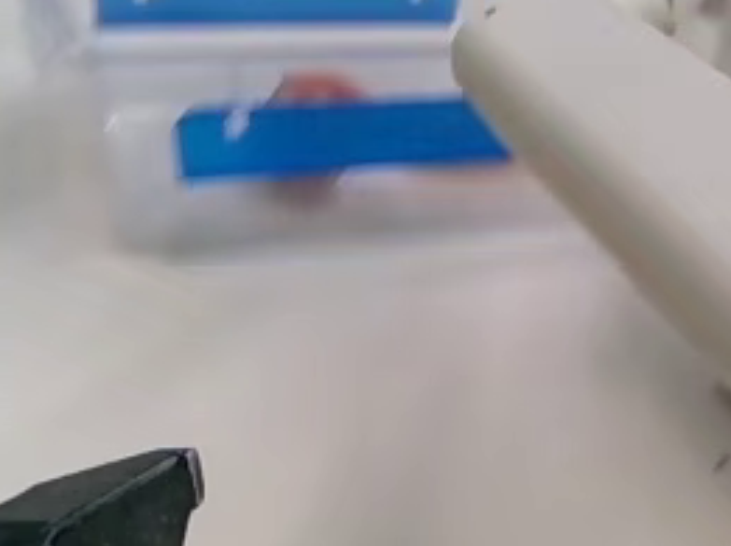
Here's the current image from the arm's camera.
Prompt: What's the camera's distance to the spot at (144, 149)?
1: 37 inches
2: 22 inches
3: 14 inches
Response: 3

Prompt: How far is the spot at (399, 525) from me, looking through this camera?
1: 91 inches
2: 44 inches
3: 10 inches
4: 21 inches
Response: 3

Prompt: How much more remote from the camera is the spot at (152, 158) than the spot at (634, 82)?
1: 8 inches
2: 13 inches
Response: 1

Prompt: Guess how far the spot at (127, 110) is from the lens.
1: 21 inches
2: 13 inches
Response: 2

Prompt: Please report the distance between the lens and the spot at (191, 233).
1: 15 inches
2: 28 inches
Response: 1

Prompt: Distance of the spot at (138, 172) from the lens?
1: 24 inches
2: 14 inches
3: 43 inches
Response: 2

